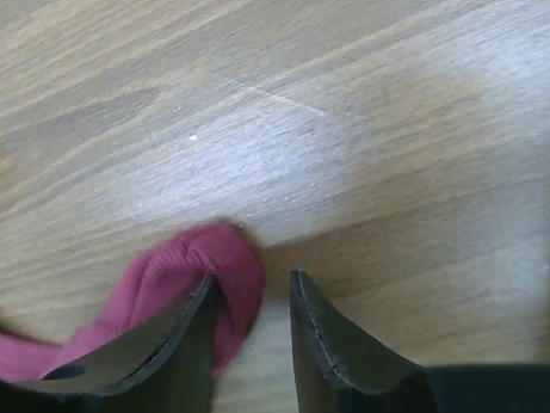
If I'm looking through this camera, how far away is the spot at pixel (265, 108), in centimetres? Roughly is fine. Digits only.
15
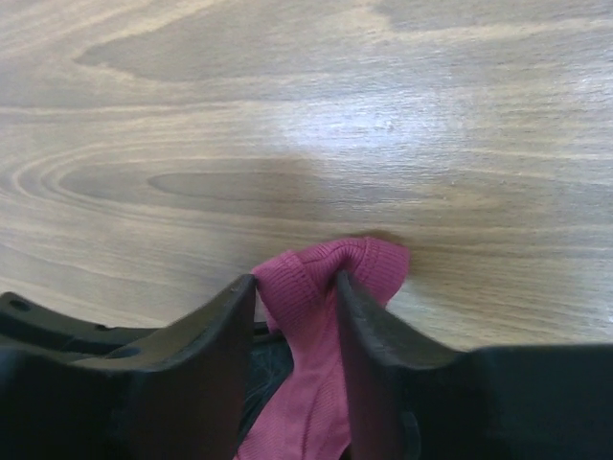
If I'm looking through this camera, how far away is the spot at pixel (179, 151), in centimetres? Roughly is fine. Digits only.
21
